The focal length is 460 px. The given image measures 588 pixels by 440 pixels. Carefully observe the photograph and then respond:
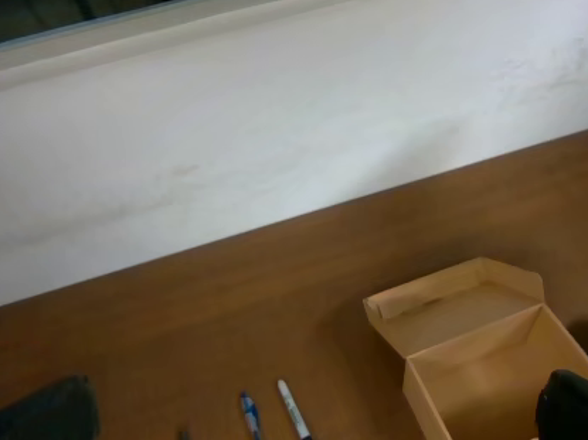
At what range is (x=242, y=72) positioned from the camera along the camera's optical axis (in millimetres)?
623

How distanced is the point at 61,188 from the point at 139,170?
111 millimetres

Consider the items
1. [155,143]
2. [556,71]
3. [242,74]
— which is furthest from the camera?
[556,71]

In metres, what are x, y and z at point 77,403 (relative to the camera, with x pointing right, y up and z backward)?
(-0.042, -0.036, -0.090)

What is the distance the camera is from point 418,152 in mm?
808

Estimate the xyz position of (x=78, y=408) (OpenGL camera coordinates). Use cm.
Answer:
(-4.2, -3.7, -9.1)

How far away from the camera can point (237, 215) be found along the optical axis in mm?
804

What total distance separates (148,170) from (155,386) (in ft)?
1.035

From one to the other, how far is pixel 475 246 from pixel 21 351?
0.746m

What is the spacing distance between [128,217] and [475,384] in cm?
57.2

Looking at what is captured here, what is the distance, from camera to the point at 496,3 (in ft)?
2.091

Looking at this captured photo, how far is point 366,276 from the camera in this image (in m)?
0.736

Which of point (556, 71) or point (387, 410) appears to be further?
point (556, 71)

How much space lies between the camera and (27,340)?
2.485ft

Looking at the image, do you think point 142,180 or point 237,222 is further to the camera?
point 237,222

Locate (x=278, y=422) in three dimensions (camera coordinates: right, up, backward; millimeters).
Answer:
(-20, -270, -606)

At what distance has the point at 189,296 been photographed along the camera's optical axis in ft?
2.506

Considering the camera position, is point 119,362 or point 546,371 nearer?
point 546,371

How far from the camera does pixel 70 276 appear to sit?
0.807 meters

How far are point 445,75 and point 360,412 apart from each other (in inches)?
20.19

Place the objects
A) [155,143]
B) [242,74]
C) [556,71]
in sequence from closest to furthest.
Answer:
[242,74]
[155,143]
[556,71]

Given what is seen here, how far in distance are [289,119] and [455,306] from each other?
362 mm

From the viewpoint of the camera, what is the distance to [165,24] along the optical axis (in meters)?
0.568
